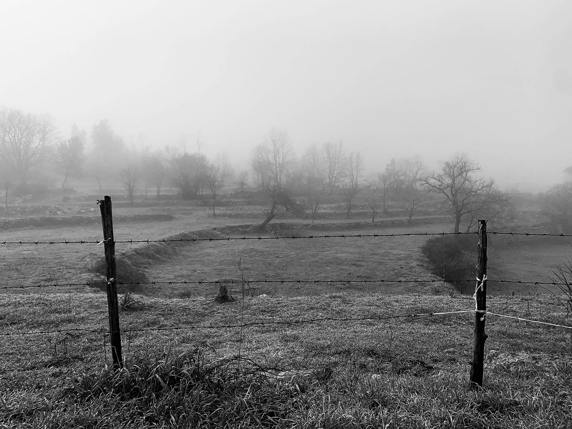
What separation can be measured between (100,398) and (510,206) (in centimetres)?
5531

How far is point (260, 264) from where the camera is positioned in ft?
70.9

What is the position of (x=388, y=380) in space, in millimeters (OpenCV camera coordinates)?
(1302, 2111, 4348)

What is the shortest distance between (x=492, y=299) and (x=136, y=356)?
8.97 meters

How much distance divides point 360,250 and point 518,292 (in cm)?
1080

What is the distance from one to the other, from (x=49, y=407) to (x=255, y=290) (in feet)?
38.6

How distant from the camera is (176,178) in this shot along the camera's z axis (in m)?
55.1

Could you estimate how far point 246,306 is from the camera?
8664 millimetres

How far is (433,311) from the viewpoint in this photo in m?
8.19

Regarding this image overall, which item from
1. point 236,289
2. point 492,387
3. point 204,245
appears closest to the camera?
point 492,387

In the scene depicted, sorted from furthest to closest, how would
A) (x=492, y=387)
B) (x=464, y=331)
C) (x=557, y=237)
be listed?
(x=557, y=237)
(x=464, y=331)
(x=492, y=387)

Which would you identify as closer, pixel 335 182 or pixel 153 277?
pixel 153 277

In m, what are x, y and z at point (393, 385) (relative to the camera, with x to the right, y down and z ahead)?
(1.28, 2.04, 4.07)

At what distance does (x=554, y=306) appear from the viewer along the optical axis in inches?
337

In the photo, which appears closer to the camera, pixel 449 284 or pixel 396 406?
pixel 396 406

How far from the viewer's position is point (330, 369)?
484cm

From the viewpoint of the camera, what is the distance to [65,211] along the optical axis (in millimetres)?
36781

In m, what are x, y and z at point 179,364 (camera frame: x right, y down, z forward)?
(-1.25, 1.75, 3.99)

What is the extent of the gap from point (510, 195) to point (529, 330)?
57185 mm

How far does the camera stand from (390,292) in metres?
15.7

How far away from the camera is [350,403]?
3.61 metres

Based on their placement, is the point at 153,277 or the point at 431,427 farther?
the point at 153,277

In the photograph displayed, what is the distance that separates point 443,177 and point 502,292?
23.5m
